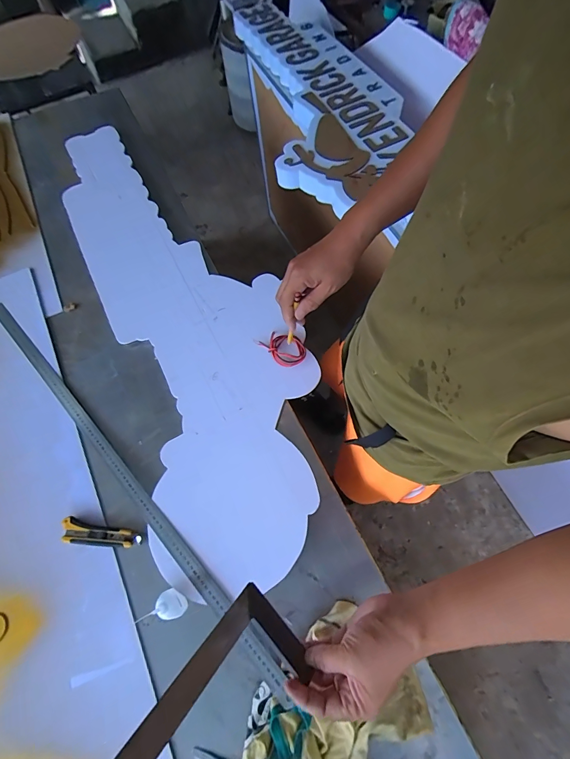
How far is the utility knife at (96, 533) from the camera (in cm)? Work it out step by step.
Edges: (61, 524), (141, 542)
Physical size across the view ≈ 14.6 cm
Apparent size = √((141 − 61)² + (542 − 524)²) = 82 px
Focal length ≈ 350 px
Depth = focal length × physical size / apparent size = 350 × 14.6 / 82 = 62.3 cm
